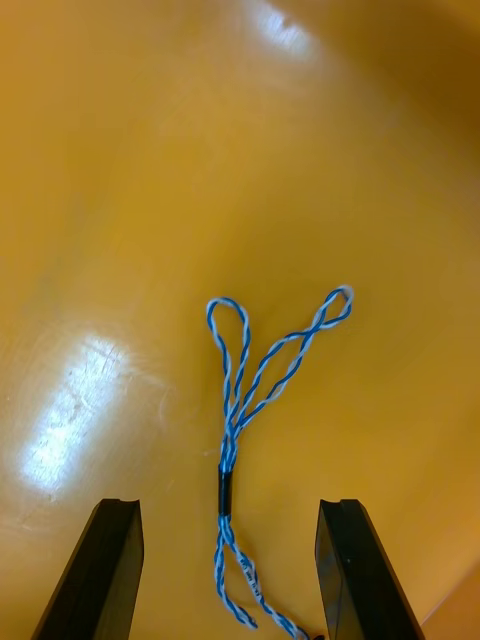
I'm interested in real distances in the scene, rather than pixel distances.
The segment joining the spot at <384, 81> and the spot at <374, 384> has a length of 10.0 cm.
A string stretched from the spot at <190, 151> to the spot at <303, 535> would measure 15.2 cm.
The spot at <272, 148> sits 12.6 cm from the camera.
The photo places the spot at <35, 276> at a depth of 13.5 cm.
The distance from the camera to the spot at <190, 151> is 12.6 cm.
In this photo, of the spot at <384, 81> and the spot at <303, 535>, the more distant one is the spot at <303, 535>.
The distance between the camera and the spot at <374, 384> comes out to 14.4 cm.
